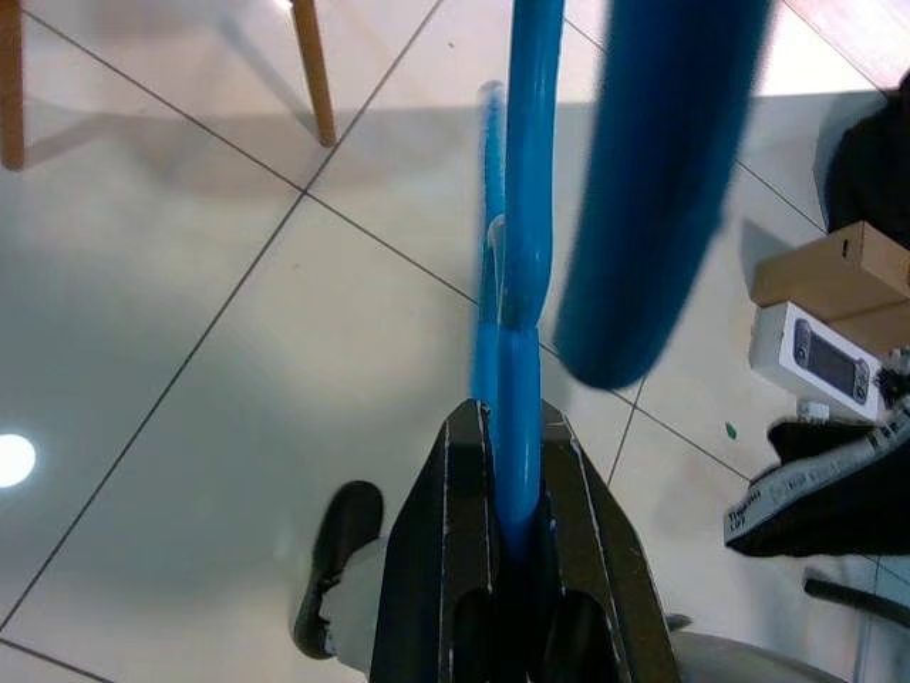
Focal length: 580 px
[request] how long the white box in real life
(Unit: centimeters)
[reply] 26.6 cm.
